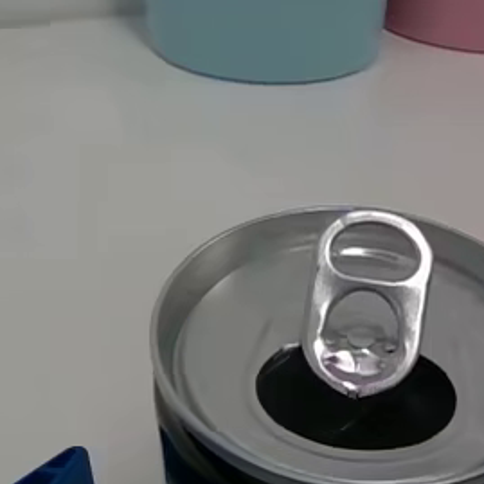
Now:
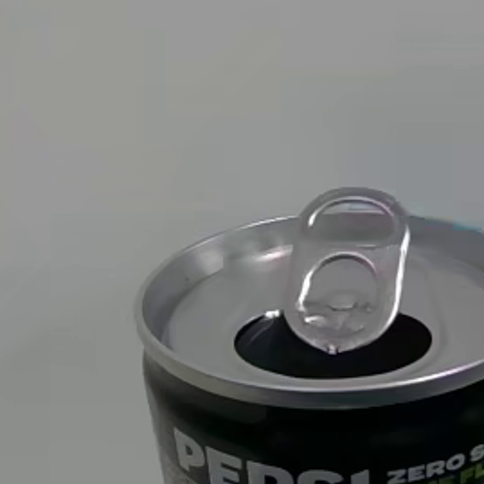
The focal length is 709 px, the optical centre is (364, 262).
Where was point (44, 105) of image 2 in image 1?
out of view
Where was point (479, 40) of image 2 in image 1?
out of view
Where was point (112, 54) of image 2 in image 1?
out of view
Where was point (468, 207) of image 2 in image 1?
out of view
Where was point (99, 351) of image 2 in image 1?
out of view
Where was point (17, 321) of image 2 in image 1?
out of view
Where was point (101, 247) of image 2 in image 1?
out of view
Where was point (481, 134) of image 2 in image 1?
out of view
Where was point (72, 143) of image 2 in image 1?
out of view
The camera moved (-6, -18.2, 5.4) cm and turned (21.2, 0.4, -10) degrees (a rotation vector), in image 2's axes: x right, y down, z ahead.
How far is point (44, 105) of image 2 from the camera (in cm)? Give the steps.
Same point in image 1: out of view, so can't triangulate
Estimated depth ≈ 33.9 cm
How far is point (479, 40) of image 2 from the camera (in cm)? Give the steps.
Same point in image 1: out of view, so can't triangulate
Estimated depth ≈ 43.0 cm
